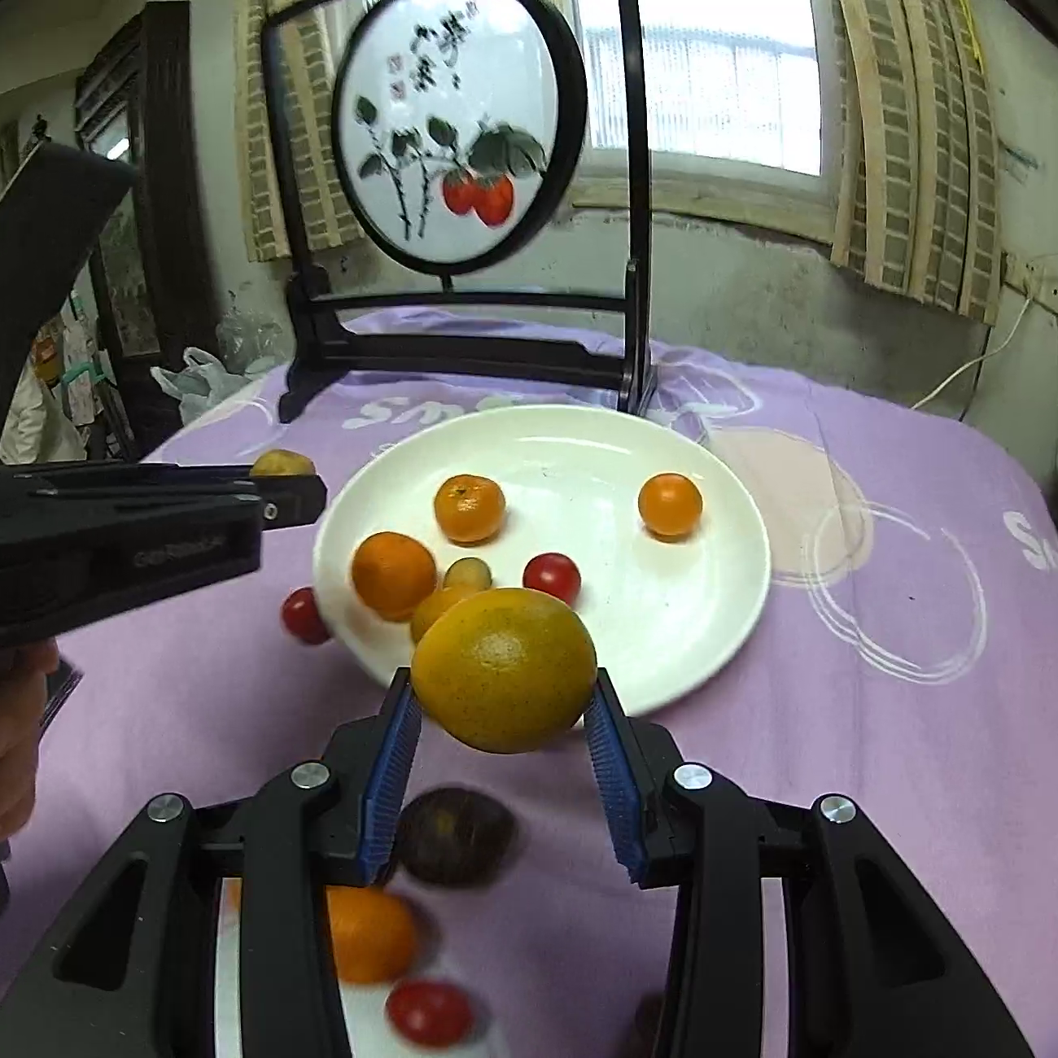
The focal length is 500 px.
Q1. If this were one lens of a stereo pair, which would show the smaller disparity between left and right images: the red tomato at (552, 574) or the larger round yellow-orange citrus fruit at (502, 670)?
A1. the red tomato

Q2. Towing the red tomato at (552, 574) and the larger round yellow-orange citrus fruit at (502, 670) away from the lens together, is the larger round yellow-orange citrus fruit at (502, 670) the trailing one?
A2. yes

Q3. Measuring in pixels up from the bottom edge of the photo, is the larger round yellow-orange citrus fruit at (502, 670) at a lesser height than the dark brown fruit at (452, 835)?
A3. no

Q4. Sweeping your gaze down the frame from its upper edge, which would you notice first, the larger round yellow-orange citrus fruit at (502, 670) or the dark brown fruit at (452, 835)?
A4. the larger round yellow-orange citrus fruit

